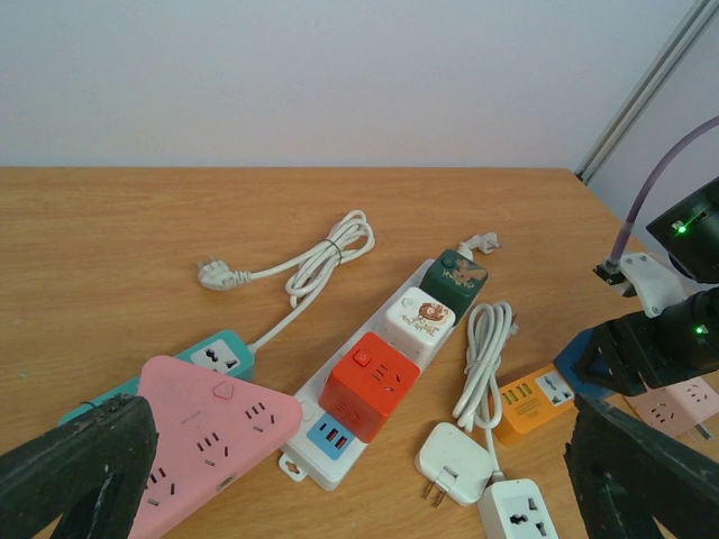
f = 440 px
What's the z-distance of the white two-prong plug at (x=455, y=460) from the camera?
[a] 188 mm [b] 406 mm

b

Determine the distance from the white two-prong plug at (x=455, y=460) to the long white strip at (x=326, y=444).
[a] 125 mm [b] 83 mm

a

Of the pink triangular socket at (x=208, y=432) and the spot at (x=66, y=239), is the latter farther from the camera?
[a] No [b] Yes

b

